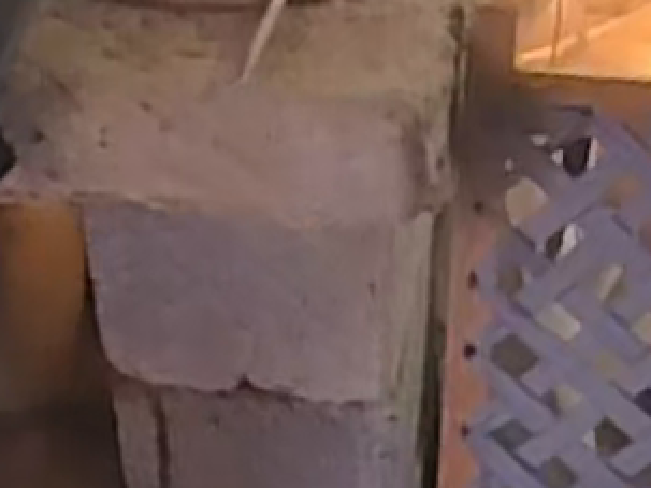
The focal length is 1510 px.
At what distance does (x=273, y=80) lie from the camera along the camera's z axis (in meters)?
0.631

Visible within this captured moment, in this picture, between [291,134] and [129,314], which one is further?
[129,314]

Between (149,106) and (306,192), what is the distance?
0.075 metres

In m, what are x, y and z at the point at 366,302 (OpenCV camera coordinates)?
(0.021, 0.031, 0.793)

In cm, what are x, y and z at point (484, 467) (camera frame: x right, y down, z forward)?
(7.5, 10.5, 70.3)

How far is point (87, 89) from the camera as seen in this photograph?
641mm

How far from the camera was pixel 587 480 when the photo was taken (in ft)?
2.282

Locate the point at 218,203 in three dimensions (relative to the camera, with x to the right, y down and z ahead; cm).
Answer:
(-4.7, -1.8, 65.9)

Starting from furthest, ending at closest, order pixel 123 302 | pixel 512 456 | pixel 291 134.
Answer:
pixel 123 302 > pixel 512 456 > pixel 291 134

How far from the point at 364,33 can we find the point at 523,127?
8.2 cm

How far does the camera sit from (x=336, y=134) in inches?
24.80

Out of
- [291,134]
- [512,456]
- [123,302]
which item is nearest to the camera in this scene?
[291,134]

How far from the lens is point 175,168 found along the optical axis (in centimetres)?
64.9

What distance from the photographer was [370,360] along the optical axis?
821 mm

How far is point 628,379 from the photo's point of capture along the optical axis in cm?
68.9

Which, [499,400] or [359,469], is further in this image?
[359,469]

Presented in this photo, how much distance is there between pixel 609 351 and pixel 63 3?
0.295 metres

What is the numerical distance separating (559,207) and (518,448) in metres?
0.113

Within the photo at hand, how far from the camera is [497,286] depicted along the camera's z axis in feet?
2.256

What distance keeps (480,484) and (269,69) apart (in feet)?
0.722

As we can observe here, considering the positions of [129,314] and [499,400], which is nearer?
[499,400]

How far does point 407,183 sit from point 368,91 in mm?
43

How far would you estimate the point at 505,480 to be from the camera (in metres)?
0.698
